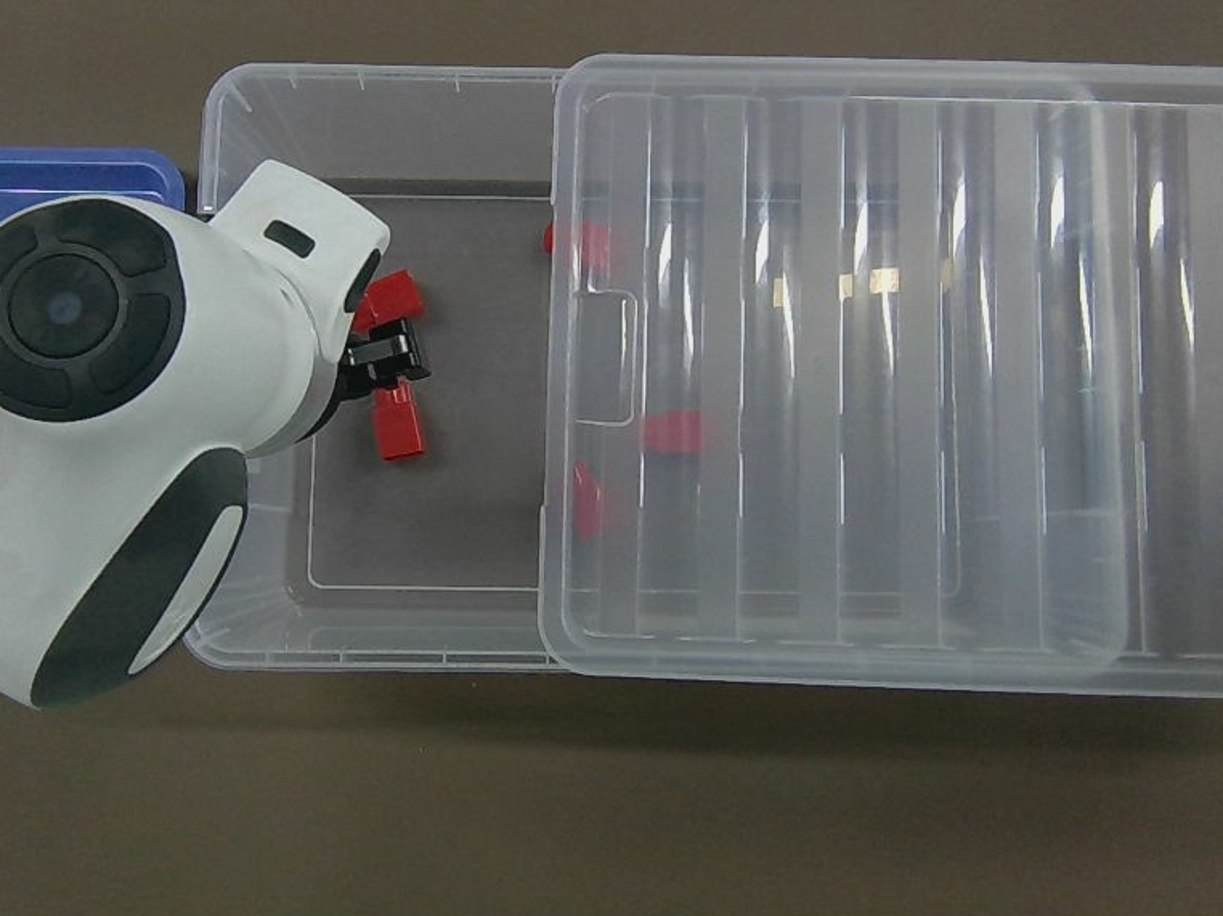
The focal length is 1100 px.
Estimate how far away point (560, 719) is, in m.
0.831
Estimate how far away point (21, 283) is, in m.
0.326
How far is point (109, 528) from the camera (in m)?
0.353
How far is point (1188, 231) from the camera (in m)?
0.676
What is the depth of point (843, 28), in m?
0.888
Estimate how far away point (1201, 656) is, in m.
0.655
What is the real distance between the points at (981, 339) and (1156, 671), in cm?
22.1
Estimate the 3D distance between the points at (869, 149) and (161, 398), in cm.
51.9
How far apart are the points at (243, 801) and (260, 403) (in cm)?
53.2
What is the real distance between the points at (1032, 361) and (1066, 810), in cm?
36.9
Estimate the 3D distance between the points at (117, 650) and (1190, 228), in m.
0.653
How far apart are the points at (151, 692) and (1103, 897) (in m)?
0.727
